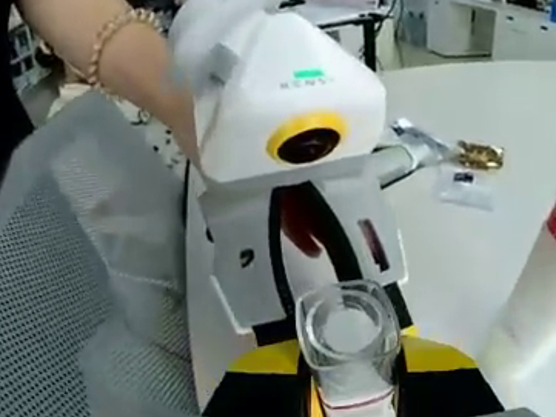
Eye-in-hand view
* **nearer the camera, the spot at column 533, row 42 or the spot at column 521, row 405:** The spot at column 521, row 405
* **true distance the spot at column 533, row 42 to the spot at column 436, row 23:** 150.0 centimetres
* **farther one between the spot at column 284, row 323 and the spot at column 436, row 23:** The spot at column 436, row 23
* **estimated depth of the spot at column 415, row 293:** 22.4 centimetres
* **sensor-to-spot at column 381, row 111 distance:** 10.6 centimetres
* **the spot at column 379, row 243 range from camera:** 15.1 centimetres
